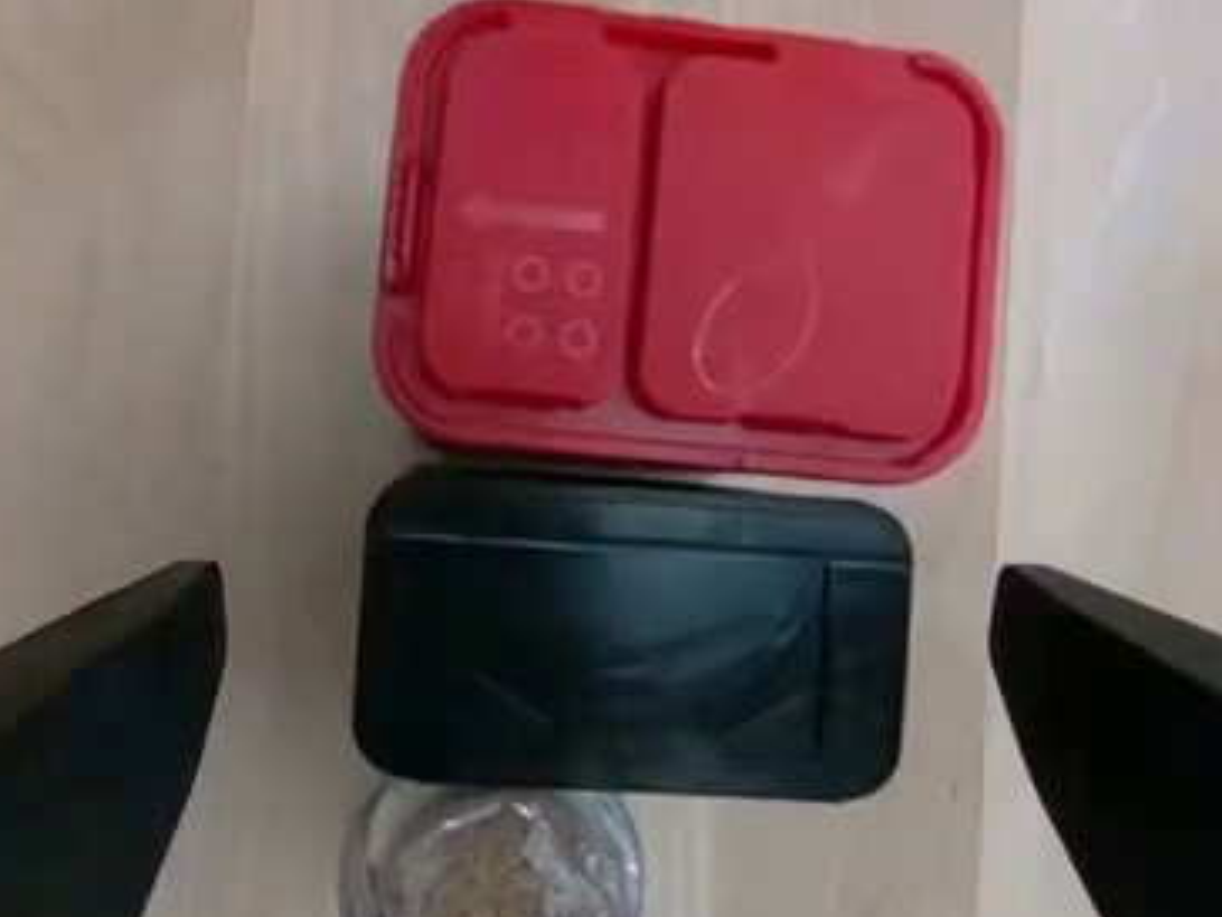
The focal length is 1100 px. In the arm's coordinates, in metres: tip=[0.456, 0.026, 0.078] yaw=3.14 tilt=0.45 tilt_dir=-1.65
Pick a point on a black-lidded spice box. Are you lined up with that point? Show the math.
Black-lidded spice box: at (639, 633)
Spot straight below the gripper: (611, 599)
Gap right in the picture ≈ 0.003 m
Gap up in the picture ≈ -0.004 m
Picture right, in the arm's axes = (cos(yaw), sin(yaw)) = (cos(3.14), sin(3.14)) = (-1.000, 0.002)
Picture up, in the arm's axes = (-sin(yaw), cos(yaw)) = (-0.002, -1.000)
Move = gap right × picture right + gap up × picture up = 0.003 × (-1.000, 0.002) + (-0.004) × (-0.002, -1.000) = (-0.003, 0.004) m
Target = tip + move = (0.456, 0.026) + (-0.003, 0.004) = (0.453, 0.030) m
Distance to move = √((-0.003)² + 0.004²) = 0.005 m
Lined up (within 0.02 m)? 0.005 < 0.02, so yes
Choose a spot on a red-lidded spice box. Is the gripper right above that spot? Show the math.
Red-lidded spice box: at (693, 233)
Spot straight below the gripper: (611, 599)
Gap right in the picture ≈ 0.009 m
Gap up in the picture ≈ 0.037 m
Picture right, in the arm's axes = (cos(yaw), sin(yaw)) = (cos(3.14), sin(3.14)) = (-1.000, 0.002)
Picture up, in the arm's axes = (-sin(yaw), cos(yaw)) = (-0.002, -1.000)
Move = gap right × picture right + gap up × picture up = 0.009 × (-1.000, 0.002) + 0.037 × (-0.002, -1.000) = (-0.009, -0.037) m
Target = tip + move = (0.456, 0.026) + (-0.009, -0.037) = (0.447, -0.011) m
Distance to move = √((-0.009)² + (-0.037)²) = 0.038 m
Lined up (within 0.02 m)? 0.038 ≥ 0.02, so no
